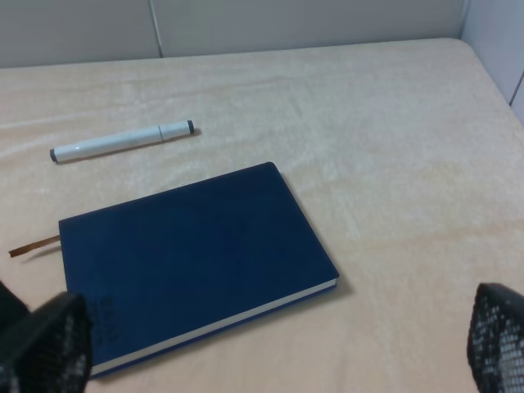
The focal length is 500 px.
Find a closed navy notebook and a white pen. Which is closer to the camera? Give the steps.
Closed navy notebook: at (197, 255), depth ≈ 42.1 cm
White pen: at (123, 141), depth ≈ 52.4 cm
Depths: 42.1 < 52.4
Closer to the camera: closed navy notebook
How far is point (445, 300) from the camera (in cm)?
40.9
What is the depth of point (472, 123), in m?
0.552
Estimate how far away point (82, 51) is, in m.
0.627
